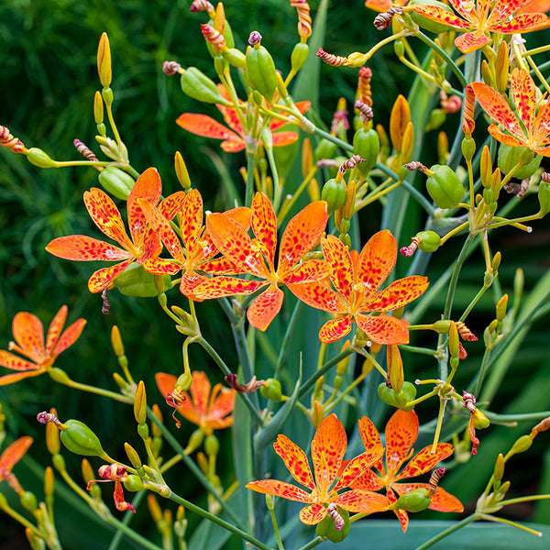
**please estimate depth for the orange petal with red spot @ (85,249)
A: 335 millimeters
B: 684 millimeters**
A

**How wide is the orange petal with red spot @ (85,249) from the gripper's point of view? [mm]**
8 millimeters

**Can I get the width of the six-petaled flower @ (324,475)?
A: 27 millimeters
B: 49 millimeters
C: 15 millimeters
D: 9 millimeters**
B

